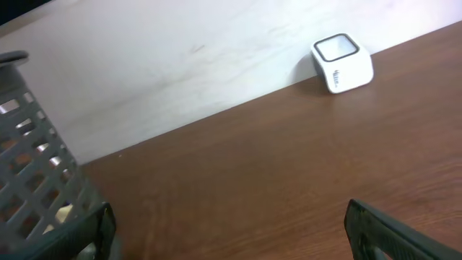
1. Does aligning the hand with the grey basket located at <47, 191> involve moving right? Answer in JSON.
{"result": false}
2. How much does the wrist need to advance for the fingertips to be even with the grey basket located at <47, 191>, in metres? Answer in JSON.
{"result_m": 0.119}
